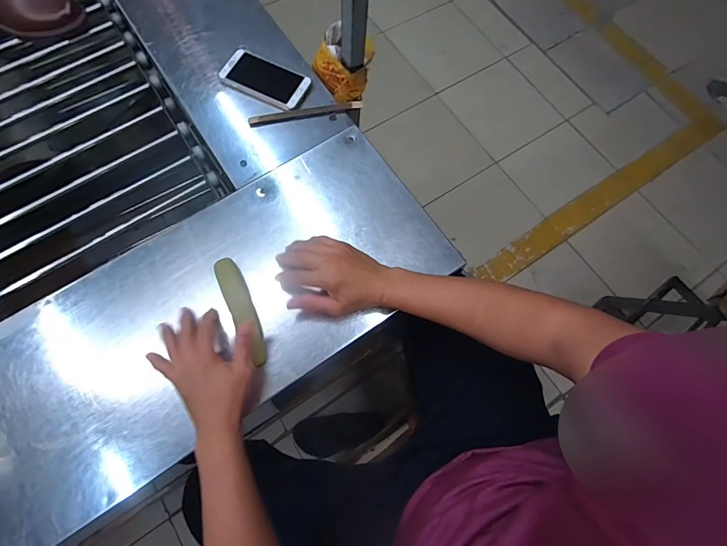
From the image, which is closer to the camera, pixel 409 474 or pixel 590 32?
pixel 409 474

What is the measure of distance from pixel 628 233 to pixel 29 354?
1.75 metres

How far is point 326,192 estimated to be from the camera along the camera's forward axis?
0.61m

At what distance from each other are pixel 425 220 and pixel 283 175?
236 mm

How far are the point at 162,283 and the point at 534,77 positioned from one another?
5.654 feet

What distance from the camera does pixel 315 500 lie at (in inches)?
25.10

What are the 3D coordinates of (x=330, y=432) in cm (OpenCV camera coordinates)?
(-10.6, 49.6, 120.8)

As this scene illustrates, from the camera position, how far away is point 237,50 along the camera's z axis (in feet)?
2.21

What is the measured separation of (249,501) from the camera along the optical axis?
42.6cm

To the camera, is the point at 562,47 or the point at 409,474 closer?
the point at 409,474

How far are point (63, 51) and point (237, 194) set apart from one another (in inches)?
20.17

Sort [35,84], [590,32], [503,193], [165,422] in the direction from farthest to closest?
[590,32] > [503,193] > [35,84] > [165,422]

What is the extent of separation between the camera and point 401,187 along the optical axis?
612 millimetres

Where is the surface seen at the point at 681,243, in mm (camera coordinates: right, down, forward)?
(1178, -110, 1451)

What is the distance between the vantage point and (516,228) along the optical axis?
148.1cm

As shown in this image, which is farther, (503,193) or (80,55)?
(503,193)

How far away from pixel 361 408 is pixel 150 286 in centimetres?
84.0

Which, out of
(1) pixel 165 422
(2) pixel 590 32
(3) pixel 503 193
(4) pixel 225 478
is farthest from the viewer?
(2) pixel 590 32

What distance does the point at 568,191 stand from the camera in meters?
1.50

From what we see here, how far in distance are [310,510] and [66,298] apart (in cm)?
49.3

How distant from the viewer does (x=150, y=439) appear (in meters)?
0.49

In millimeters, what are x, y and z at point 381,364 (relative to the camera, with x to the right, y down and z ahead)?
(57, 287, 1218)

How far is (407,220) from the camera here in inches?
23.51
